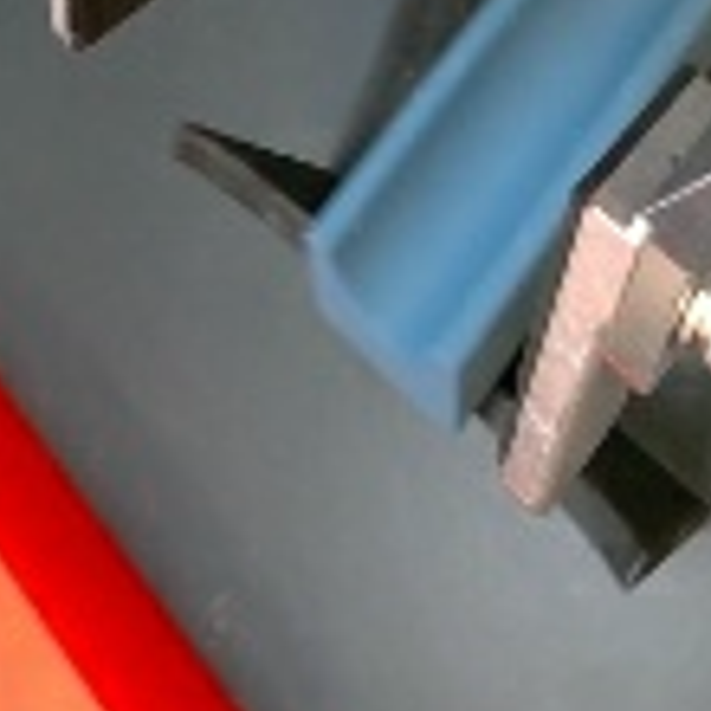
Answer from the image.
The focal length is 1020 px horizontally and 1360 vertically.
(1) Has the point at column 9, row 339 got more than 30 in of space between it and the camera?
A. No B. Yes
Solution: A.
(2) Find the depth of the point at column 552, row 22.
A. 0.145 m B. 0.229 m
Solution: B.
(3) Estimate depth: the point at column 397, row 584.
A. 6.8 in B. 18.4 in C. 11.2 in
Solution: C.
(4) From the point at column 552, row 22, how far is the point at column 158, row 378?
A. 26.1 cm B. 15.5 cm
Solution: B.
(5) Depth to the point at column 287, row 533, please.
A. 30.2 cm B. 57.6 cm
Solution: A.
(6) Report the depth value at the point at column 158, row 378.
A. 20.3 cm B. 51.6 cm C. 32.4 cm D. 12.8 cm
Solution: C.
